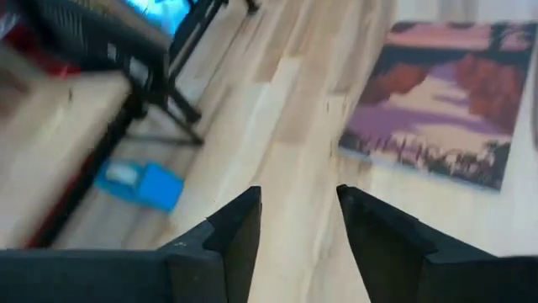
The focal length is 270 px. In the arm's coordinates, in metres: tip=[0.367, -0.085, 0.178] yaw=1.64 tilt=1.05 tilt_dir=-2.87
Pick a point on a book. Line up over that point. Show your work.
Book: pixel (434, 118)
Where the gripper would land: (351, 291)
Offset right in the image ≈ 0.120 m
Offset up in the image ≈ 0.159 m
Image right, in the arm's axes = (cos(yaw), sin(yaw)) = (cos(1.64), sin(1.64)) = (-0.069, 0.998)
Image up, in the arm's axes = (-sin(yaw), cos(yaw)) = (-0.998, -0.069)
Move = offset right × image right + offset up × image up = 0.120 × (-0.069, 0.998) + 0.159 × (-0.998, -0.069) = (-0.167, 0.109) m
Goal = tip + move = (0.367, -0.085) + (-0.167, 0.109) = (0.200, 0.024) m
Distance to move = √((-0.167)² + 0.109²) = 0.199 m
Lined up before the move (within 0.02 m)? 0.199 ≥ 0.02, so no
